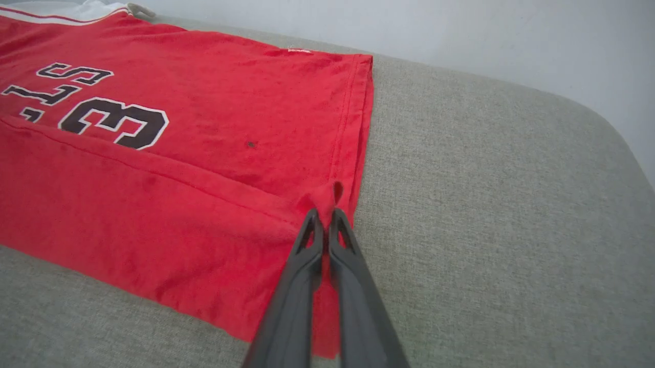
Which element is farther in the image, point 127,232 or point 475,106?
point 475,106

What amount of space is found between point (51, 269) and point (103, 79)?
0.164 meters

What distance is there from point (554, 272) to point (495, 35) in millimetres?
340

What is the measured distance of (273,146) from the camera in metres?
0.187

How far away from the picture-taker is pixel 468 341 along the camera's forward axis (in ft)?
0.442

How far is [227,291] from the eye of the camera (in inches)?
5.00

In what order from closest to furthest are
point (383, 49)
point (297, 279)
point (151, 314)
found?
point (297, 279), point (151, 314), point (383, 49)

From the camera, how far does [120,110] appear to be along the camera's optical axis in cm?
19.1

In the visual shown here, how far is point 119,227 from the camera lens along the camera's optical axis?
5.44 inches

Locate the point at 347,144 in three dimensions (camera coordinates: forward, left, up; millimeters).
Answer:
(191, -16, 28)

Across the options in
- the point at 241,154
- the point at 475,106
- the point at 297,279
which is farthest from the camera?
the point at 475,106

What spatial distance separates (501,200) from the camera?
7.34 inches

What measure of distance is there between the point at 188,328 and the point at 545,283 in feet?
0.698

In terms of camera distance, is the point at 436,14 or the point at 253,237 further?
the point at 436,14

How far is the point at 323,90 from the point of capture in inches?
9.02

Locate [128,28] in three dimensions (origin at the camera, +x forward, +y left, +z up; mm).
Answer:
(256, 207, 162)

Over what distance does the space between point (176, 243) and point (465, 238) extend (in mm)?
175

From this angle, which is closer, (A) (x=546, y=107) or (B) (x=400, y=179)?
(B) (x=400, y=179)

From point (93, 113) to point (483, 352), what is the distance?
12.02 inches

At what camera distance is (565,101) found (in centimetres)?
30.1

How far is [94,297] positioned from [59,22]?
0.329 metres

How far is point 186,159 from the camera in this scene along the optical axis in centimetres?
16.6

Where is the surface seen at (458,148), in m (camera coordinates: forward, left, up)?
(0.211, -0.111, 0.029)
